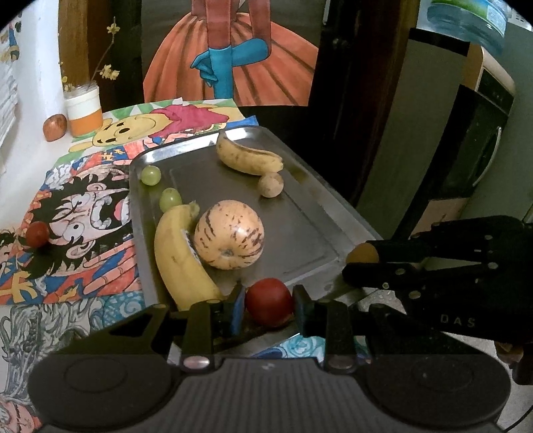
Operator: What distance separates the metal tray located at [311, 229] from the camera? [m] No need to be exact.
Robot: 0.24 metres.
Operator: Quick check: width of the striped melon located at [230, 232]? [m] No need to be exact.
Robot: 0.05 metres.
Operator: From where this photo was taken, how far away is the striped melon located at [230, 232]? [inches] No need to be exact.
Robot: 7 inches.
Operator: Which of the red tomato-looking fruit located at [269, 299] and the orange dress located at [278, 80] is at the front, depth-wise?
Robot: The red tomato-looking fruit.
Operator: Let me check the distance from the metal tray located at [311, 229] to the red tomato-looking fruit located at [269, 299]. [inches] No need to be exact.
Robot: 5 inches.
